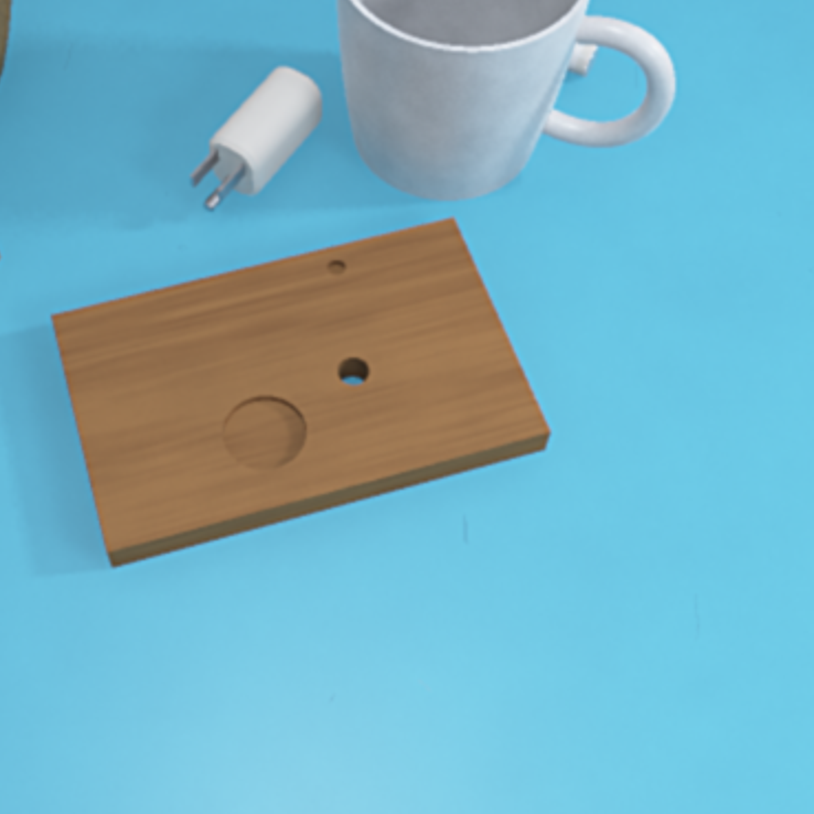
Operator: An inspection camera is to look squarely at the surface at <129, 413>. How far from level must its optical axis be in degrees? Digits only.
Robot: 90
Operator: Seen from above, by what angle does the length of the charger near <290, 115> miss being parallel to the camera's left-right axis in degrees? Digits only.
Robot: 59
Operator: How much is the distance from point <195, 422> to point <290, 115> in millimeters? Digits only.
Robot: 135
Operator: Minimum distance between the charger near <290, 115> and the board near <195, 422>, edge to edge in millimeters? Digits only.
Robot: 31
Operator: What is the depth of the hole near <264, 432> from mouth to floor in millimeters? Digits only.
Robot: 3
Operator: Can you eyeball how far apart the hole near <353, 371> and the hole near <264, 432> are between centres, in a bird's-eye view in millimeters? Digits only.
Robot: 39
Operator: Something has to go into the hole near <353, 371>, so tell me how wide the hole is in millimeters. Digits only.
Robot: 11
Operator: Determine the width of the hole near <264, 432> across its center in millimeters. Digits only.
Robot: 29
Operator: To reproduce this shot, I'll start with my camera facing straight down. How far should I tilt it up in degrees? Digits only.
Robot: 30
